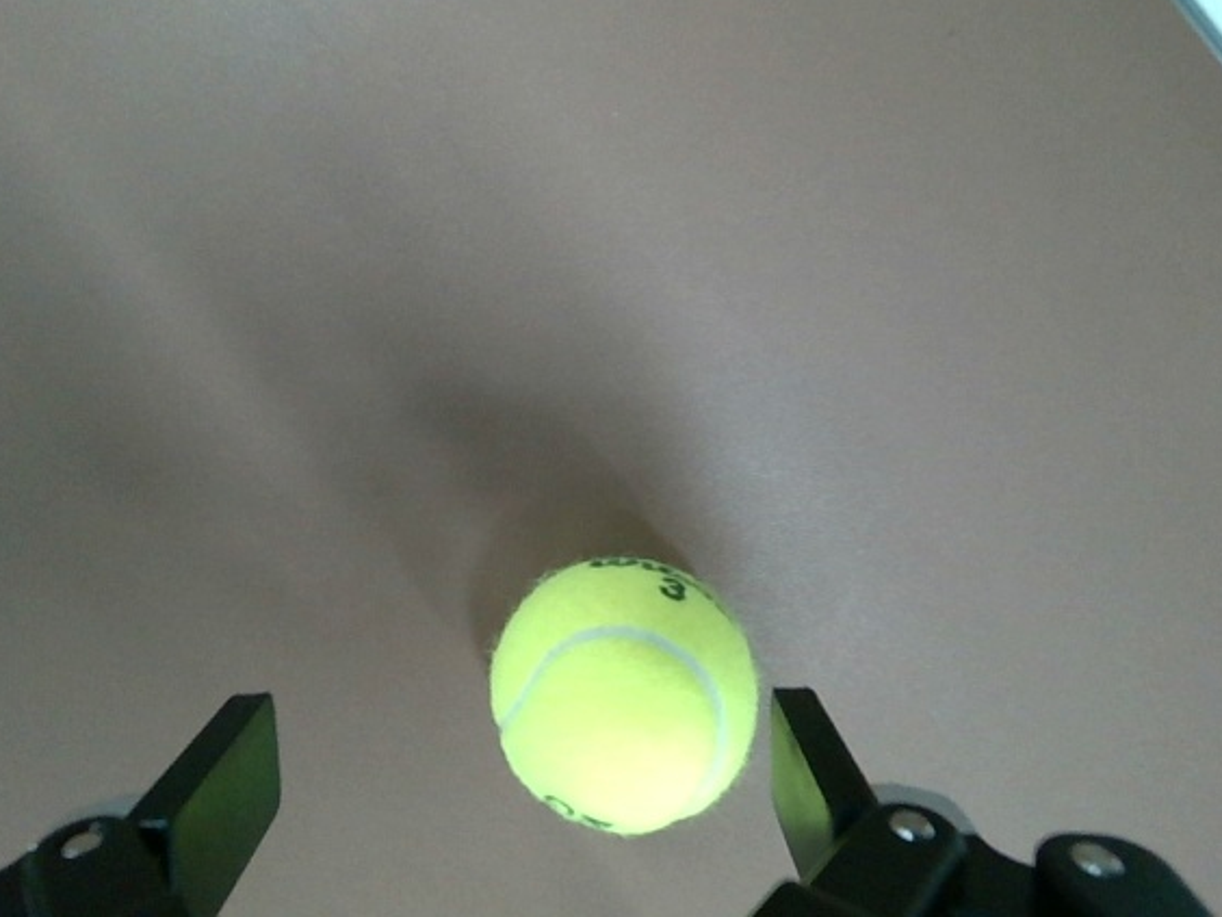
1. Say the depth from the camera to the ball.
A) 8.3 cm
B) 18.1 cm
B) 18.1 cm
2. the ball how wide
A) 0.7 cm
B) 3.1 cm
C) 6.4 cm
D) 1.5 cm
C) 6.4 cm
